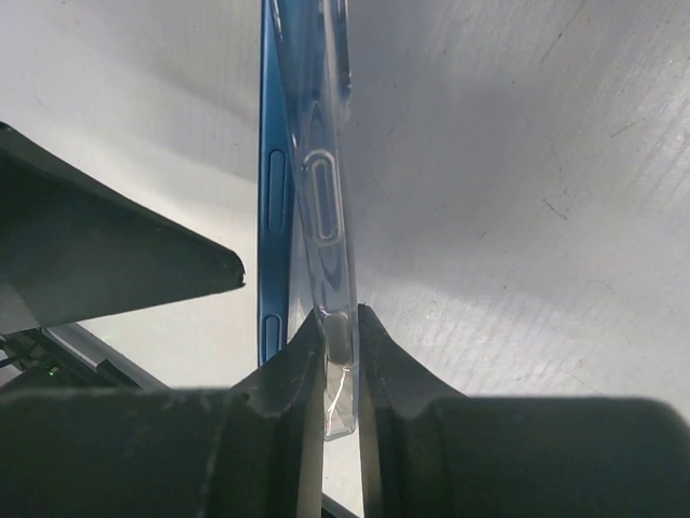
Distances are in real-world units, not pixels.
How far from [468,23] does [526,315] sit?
3.65 inches

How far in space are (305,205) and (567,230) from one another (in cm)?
8.0

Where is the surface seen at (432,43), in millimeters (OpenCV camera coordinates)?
(25, -62, 118)

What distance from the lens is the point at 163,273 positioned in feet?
0.443

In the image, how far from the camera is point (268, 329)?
115 mm

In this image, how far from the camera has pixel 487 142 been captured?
12.4 centimetres

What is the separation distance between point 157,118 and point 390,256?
11.9cm

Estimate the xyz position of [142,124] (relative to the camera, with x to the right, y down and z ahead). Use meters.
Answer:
(-0.092, -0.064, 0.190)

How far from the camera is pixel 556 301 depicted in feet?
0.447

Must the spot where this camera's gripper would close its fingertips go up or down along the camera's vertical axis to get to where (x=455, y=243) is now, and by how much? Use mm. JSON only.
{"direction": "up", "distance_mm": 25}

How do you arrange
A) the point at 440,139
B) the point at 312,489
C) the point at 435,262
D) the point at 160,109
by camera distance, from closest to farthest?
the point at 312,489 < the point at 440,139 < the point at 435,262 < the point at 160,109

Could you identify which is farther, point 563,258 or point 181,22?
point 181,22

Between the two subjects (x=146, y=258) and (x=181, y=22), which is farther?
(x=181, y=22)

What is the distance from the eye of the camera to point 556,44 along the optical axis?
0.344ft

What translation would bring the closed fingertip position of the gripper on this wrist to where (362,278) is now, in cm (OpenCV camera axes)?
(0.8, -1.2, 2.1)

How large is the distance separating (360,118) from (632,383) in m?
0.125

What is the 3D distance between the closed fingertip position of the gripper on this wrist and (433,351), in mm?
46

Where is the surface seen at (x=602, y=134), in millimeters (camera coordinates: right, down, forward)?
(67, -34, 109)

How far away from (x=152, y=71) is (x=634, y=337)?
20.2 centimetres

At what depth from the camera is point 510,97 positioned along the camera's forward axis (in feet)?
0.378

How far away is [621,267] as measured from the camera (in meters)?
0.122

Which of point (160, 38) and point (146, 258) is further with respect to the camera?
point (160, 38)

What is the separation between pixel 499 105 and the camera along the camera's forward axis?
117mm

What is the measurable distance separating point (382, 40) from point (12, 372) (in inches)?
16.44

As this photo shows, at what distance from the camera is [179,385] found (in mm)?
294

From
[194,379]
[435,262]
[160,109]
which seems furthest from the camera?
[194,379]

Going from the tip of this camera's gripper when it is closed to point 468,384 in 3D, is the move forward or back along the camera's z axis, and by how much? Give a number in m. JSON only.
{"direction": "forward", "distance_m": 0.021}
